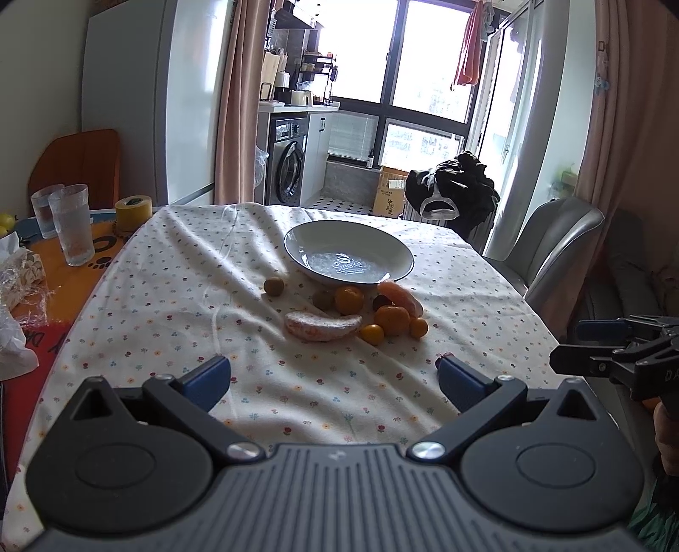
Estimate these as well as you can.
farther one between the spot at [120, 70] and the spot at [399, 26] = spot at [399, 26]
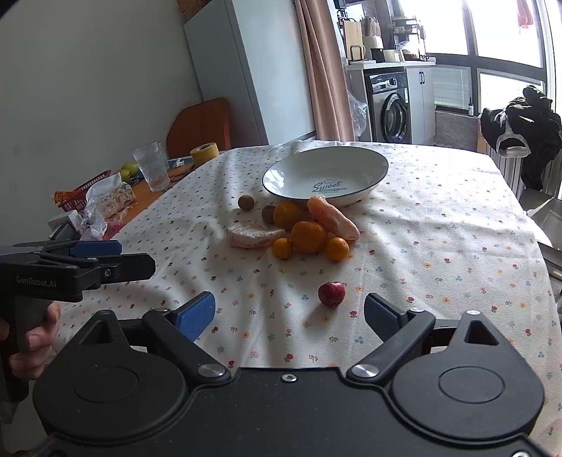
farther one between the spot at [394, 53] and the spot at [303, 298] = spot at [394, 53]
